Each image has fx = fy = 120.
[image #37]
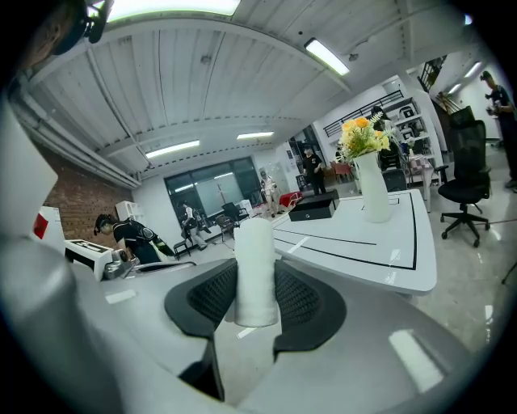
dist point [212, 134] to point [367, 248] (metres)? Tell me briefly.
Straight line: 3.71 m.

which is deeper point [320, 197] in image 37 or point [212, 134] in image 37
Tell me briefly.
I think point [212, 134] in image 37.

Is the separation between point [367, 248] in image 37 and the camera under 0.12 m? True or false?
False

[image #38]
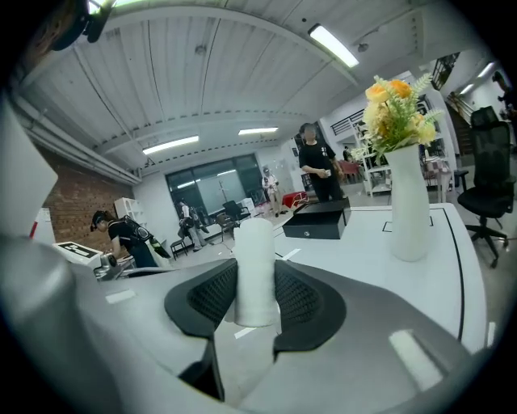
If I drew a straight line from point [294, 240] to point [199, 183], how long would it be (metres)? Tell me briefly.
My estimate is 4.41 m.

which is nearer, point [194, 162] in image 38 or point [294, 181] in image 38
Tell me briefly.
point [194, 162] in image 38

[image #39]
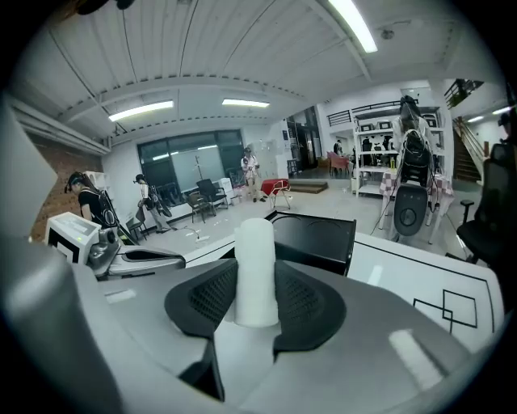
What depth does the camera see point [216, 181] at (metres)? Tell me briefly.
3.89 m or so.

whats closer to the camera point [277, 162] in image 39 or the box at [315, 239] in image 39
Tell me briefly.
The closer one is the box at [315, 239] in image 39.

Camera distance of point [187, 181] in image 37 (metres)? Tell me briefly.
4.08 m.

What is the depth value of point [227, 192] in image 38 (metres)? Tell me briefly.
Roughly 4.50 m from the viewpoint.

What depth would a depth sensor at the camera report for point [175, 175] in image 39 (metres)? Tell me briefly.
The camera is 3.41 m from point [175, 175] in image 39.

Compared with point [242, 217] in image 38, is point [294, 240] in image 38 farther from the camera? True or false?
False

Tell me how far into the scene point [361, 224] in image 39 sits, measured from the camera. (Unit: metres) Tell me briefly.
1.55 m, roughly.

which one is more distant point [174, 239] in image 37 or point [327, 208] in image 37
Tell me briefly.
Point [174, 239] in image 37 is deeper.

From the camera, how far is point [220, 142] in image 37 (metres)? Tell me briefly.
Point [220, 142] in image 37 sits about 3.60 m away.

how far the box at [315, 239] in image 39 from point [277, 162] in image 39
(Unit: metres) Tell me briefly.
About 4.65 m, straight-line.

